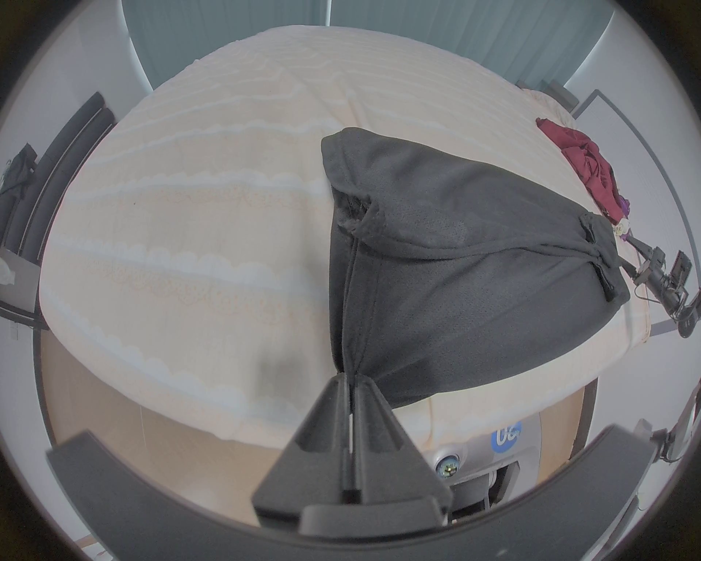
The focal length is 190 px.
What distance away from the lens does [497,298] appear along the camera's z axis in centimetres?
11.5

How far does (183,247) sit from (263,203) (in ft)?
0.218

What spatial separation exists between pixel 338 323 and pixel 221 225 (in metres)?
0.105

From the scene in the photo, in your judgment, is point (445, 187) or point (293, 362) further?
point (445, 187)

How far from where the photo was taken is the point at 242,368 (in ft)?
0.307

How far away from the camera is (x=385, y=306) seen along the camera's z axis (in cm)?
10.6

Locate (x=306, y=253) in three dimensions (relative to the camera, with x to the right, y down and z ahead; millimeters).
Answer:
(-27, -17, 115)

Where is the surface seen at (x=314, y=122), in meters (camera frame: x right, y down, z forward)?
(-0.034, -0.152, 0.148)

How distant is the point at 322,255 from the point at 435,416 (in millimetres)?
125

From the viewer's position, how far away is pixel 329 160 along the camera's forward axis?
12.4cm

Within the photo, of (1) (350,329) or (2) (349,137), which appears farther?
(2) (349,137)

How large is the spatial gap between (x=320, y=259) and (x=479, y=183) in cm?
16.0

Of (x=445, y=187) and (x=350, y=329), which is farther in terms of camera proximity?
(x=445, y=187)

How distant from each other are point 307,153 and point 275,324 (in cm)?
13.6

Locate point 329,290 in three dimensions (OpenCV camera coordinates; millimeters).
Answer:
(-11, 6, 108)

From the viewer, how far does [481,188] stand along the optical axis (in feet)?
0.460

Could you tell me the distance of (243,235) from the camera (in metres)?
0.114

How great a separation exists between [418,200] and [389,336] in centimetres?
9.1

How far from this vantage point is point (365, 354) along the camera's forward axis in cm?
9.8

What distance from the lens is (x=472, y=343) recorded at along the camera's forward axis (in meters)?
0.107

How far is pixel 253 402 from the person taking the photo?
0.299 feet
